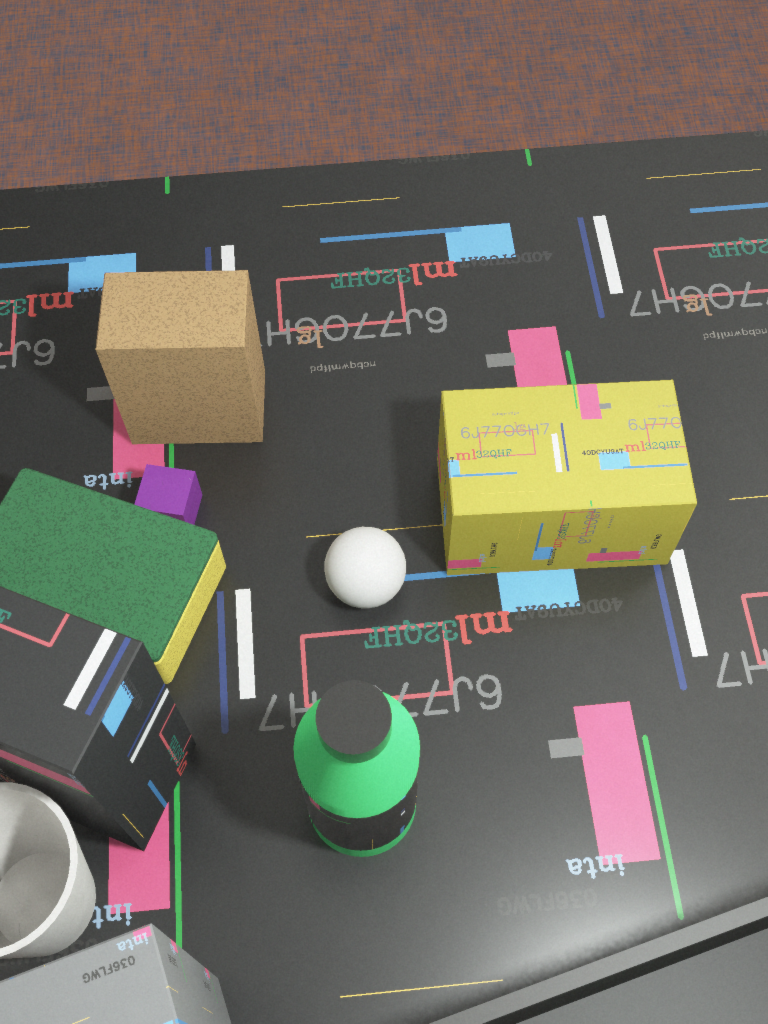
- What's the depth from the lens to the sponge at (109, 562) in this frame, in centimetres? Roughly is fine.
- That's 61 centimetres.
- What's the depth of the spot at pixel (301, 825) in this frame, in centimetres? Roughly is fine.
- Roughly 58 centimetres from the viewpoint.
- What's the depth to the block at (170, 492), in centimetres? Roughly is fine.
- The block at (170, 492) sits about 64 centimetres away.
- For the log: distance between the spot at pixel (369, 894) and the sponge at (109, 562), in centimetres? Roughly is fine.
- 21 centimetres or so.
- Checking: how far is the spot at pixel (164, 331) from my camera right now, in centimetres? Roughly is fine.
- Somewhere near 60 centimetres.
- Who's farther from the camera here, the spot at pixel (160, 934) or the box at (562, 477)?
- The box at (562, 477) is the more distant one.
